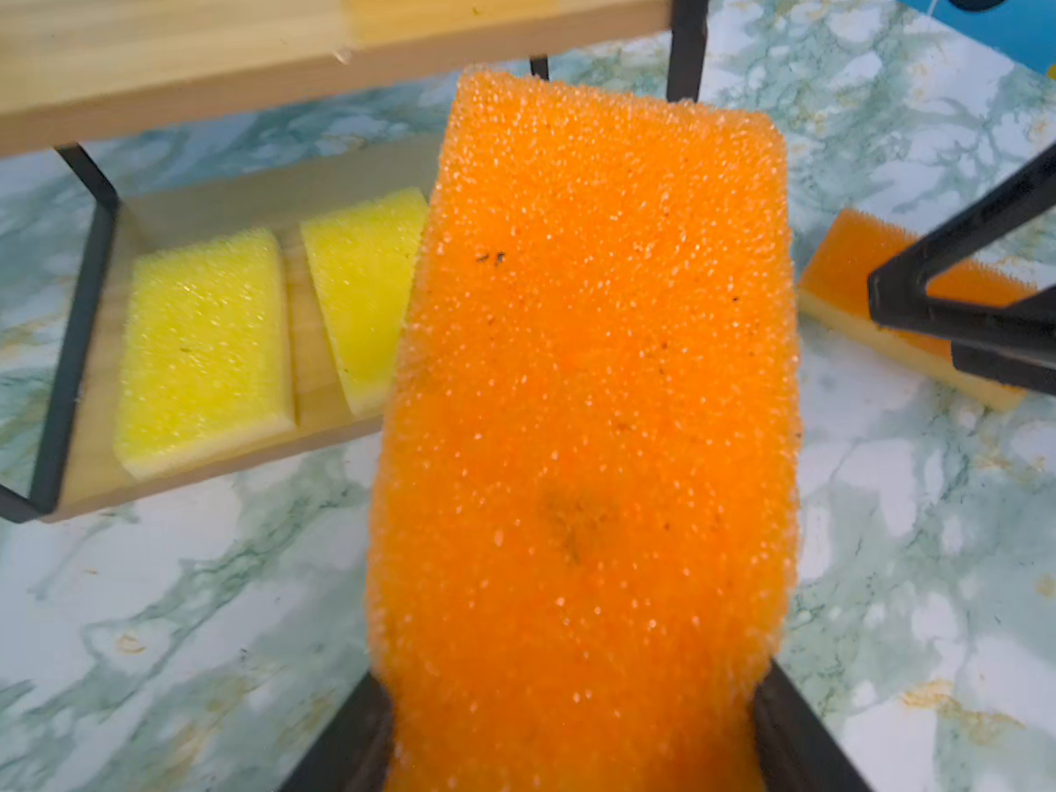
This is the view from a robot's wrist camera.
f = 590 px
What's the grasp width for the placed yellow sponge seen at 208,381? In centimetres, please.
7.5 centimetres
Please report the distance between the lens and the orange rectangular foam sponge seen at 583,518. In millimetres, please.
86 millimetres
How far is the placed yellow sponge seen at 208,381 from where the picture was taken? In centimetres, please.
26.8 centimetres
